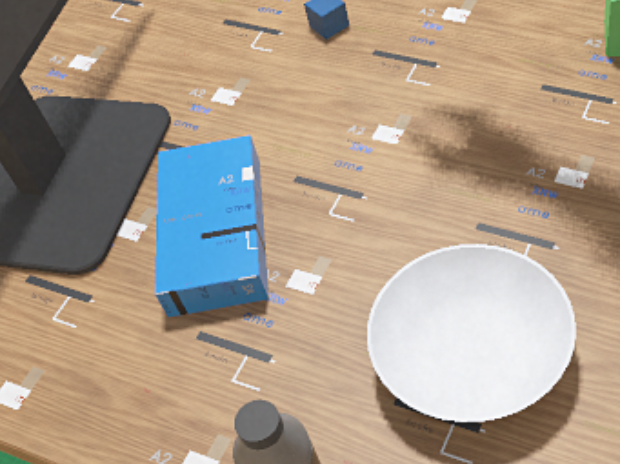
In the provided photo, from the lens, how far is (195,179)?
2.924 feet

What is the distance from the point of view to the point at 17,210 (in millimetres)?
948

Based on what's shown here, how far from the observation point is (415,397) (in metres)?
0.721

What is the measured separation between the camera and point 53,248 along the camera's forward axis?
0.908 meters

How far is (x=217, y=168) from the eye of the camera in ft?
2.936

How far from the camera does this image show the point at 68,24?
113.8 cm

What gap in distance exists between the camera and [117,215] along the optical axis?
0.919 m

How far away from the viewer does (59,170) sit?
3.192ft

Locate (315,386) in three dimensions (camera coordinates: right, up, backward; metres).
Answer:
(0.005, -0.128, -0.771)

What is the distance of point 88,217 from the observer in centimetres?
92.5
